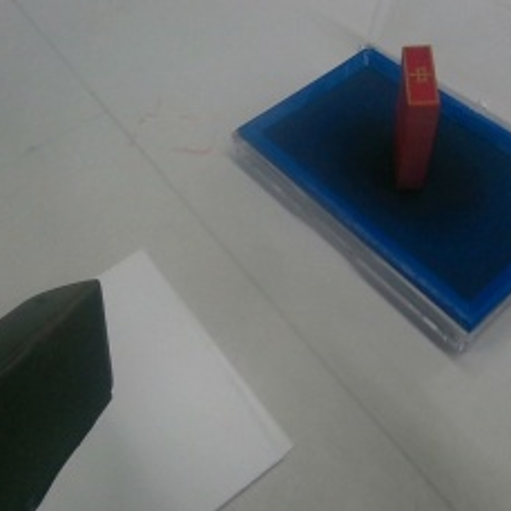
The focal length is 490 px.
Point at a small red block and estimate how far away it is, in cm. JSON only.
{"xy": [416, 114], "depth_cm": 16.1}
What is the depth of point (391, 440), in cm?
16.0
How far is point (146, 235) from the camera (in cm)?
21.3
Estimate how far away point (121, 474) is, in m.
0.161
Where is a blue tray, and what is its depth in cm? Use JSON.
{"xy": [465, 235], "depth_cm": 18.1}
